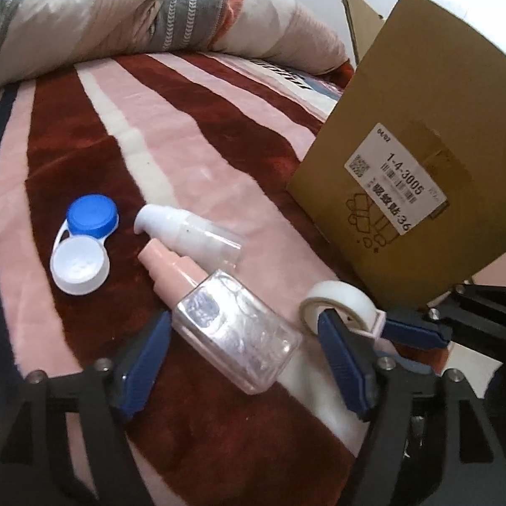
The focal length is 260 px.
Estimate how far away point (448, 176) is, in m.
0.101
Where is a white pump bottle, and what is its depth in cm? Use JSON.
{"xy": [190, 238], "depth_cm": 12.8}
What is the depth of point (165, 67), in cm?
34.7
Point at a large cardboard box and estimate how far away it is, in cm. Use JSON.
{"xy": [436, 162], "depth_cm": 10.4}
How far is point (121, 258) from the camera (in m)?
0.126
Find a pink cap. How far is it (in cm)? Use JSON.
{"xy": [178, 276], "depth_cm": 11.1}
